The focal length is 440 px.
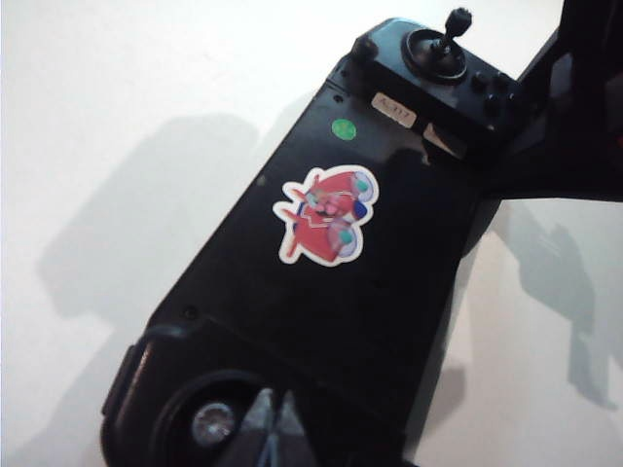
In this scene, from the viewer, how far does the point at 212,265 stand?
0.13 metres

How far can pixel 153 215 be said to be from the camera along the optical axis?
0.527 ft

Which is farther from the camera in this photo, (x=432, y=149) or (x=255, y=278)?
(x=432, y=149)

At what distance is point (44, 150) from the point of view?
15.5 cm

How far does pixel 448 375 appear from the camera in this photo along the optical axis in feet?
0.59

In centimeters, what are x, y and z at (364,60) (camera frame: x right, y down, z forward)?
(1.8, -7.2, 18.3)

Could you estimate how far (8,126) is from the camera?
0.504 feet

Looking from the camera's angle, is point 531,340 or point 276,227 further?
point 531,340

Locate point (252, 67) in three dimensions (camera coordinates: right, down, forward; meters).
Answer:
(-0.031, -0.078, 0.205)

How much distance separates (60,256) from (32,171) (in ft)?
0.11

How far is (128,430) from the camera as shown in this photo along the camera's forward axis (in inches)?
4.04

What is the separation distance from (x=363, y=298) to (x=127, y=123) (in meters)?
0.11

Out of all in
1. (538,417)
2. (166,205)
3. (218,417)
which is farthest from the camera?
(538,417)

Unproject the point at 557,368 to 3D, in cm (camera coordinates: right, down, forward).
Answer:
(10.9, 6.1, 20.4)

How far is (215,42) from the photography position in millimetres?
203

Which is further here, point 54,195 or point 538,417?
point 538,417

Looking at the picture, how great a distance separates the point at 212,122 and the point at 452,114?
0.10 meters

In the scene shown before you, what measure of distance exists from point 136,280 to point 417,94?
0.13 m

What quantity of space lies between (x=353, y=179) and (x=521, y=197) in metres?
0.07

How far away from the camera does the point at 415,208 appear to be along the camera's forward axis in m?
0.16

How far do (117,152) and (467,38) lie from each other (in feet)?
0.74

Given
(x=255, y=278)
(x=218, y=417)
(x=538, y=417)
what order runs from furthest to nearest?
(x=538, y=417), (x=255, y=278), (x=218, y=417)

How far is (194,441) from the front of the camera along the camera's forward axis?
105 millimetres
